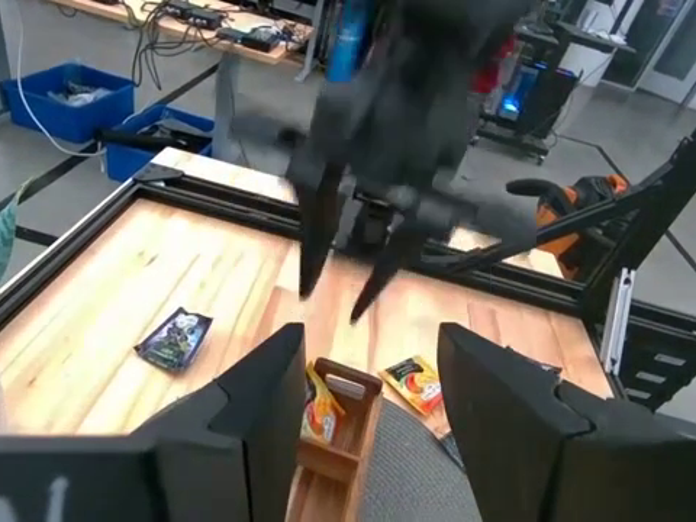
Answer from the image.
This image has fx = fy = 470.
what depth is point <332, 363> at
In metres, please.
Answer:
0.46 meters.
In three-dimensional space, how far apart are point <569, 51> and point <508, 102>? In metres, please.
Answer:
0.55 meters.
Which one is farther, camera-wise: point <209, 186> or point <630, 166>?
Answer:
Point <630, 166>.
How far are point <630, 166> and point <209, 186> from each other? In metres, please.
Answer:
4.42 meters.
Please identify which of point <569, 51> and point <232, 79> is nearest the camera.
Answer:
Point <232, 79>.
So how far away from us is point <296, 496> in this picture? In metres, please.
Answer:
0.41 meters.
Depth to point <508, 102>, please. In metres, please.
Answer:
3.90 meters.
